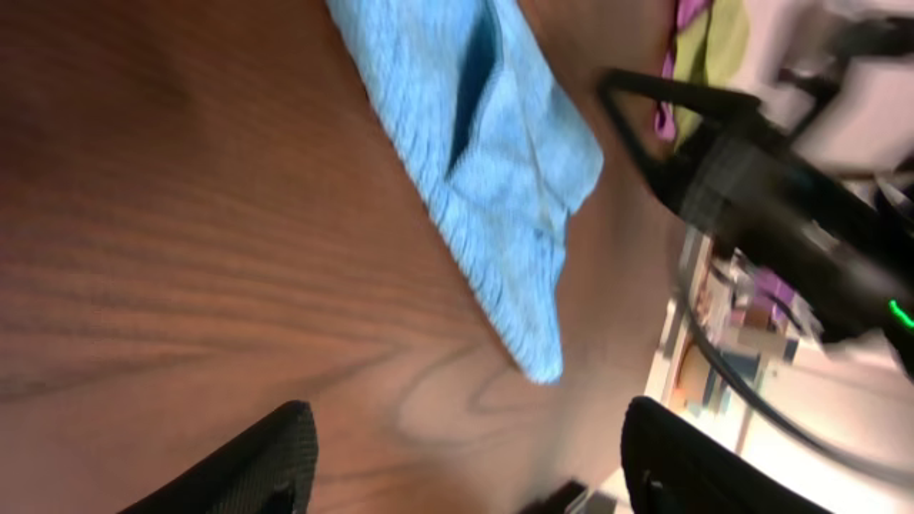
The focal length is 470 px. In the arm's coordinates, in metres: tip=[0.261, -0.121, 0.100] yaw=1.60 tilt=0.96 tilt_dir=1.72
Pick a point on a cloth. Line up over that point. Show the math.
Cloth: at (496, 147)
Going straight down, the gripper lands at: (185, 288)
Error right in the image: about 0.152 m
Error up in the image: about 0.034 m
Image right, in the arm's axes = (cos(yaw), sin(yaw)) = (cos(1.60), sin(1.60)) = (-0.029, 1.000)
Image up, in the arm's axes = (-sin(yaw), cos(yaw)) = (-1.000, -0.029)
Move = error right * image right + error up * image up = 0.152 * (-0.029, 1.000) + 0.034 * (-1.000, -0.029) = (-0.038, 0.151) m
Goal = tip + move = (0.261, -0.121) + (-0.038, 0.151) = (0.223, 0.030) m
Distance to move = sqrt((-0.038)^2 + 0.151^2) = 0.156 m
Already lined up (within 0.02 m)? 0.156 >= 0.02, so no
